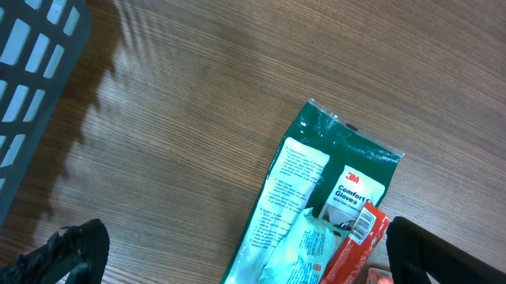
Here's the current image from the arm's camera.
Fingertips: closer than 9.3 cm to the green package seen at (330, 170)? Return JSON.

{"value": false}

